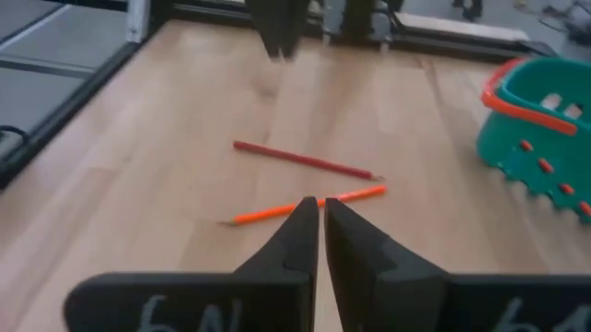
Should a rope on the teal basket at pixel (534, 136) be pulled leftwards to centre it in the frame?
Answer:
Yes.
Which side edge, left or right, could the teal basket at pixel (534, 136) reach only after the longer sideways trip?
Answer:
Left.
